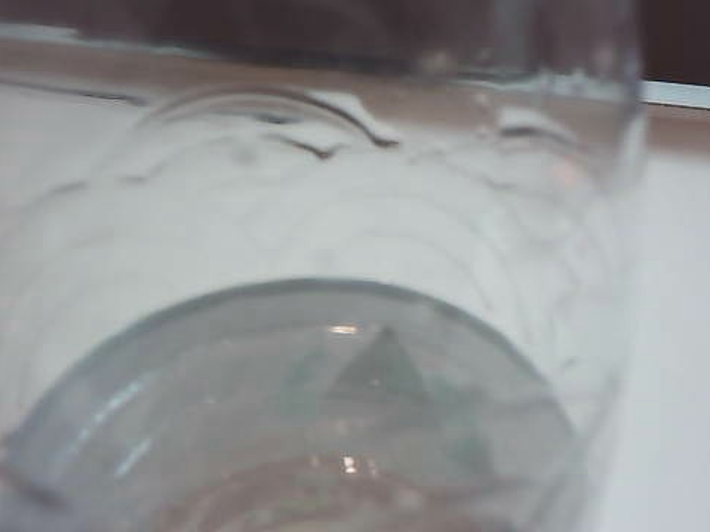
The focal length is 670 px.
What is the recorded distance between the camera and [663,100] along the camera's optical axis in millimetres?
553

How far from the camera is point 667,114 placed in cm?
53.1

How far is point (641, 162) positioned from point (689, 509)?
291mm

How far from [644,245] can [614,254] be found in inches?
0.72

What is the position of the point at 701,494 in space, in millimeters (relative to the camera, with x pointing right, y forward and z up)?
(113, 222, -75)

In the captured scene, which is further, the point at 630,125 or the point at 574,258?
the point at 630,125

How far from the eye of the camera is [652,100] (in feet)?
1.814

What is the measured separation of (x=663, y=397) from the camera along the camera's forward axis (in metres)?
0.261

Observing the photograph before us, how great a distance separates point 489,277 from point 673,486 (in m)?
0.144

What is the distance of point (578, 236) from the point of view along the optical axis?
1.246 ft

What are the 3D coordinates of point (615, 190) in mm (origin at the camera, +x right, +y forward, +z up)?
(160, 423, 46)

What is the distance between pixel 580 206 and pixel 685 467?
0.204 metres

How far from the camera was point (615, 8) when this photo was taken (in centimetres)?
50.8

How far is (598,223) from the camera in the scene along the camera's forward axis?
39.0 cm

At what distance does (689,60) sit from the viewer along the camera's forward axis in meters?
0.509

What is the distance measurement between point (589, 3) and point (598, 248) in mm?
240

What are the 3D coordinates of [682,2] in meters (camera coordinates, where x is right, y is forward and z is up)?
(0.230, 0.491, 0.185)

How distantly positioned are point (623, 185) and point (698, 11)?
0.534 ft

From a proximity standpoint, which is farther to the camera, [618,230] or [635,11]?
[635,11]

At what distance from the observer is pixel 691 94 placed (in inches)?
21.79

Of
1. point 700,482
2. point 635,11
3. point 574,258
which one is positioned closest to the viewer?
point 700,482

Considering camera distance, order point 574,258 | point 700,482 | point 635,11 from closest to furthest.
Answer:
point 700,482, point 574,258, point 635,11
